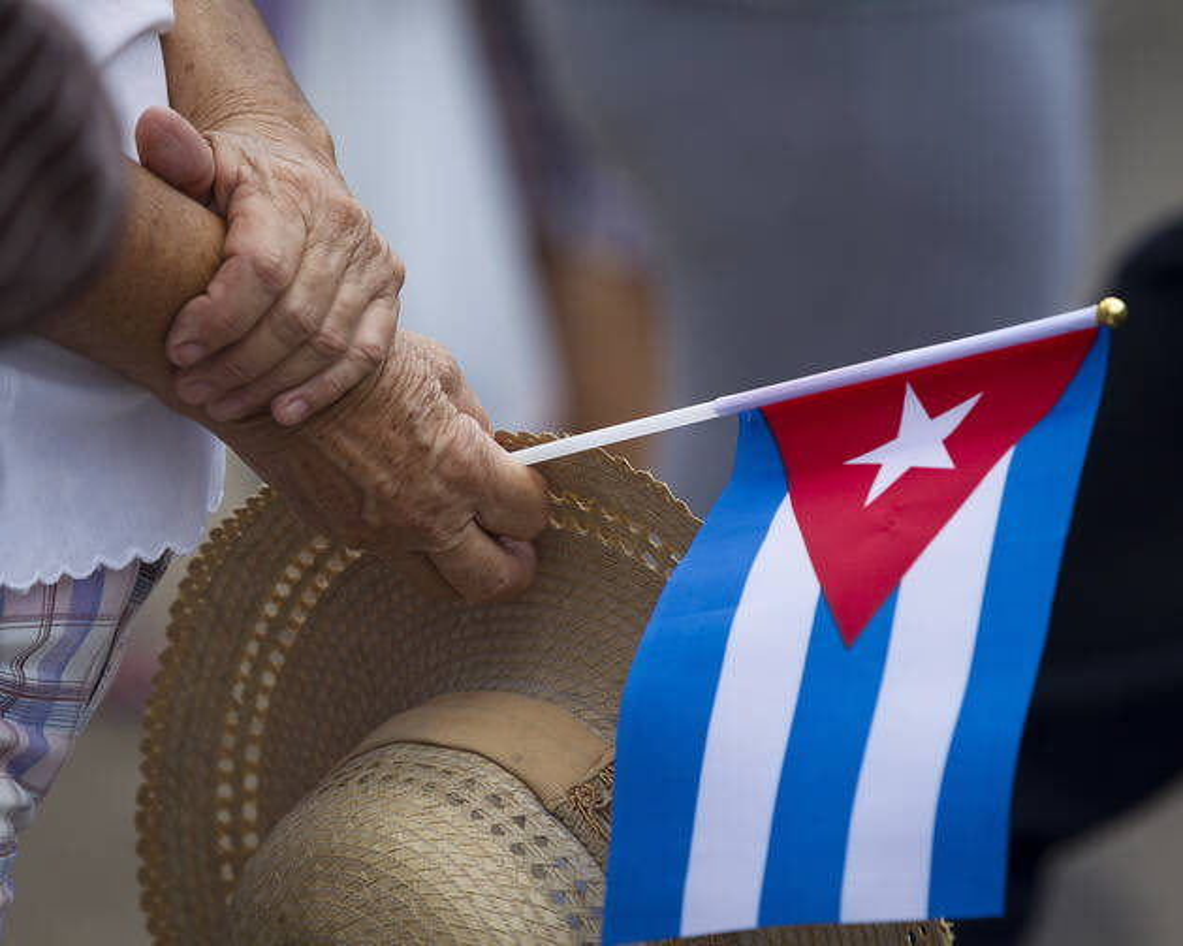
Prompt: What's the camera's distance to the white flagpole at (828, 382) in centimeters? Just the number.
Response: 94.6

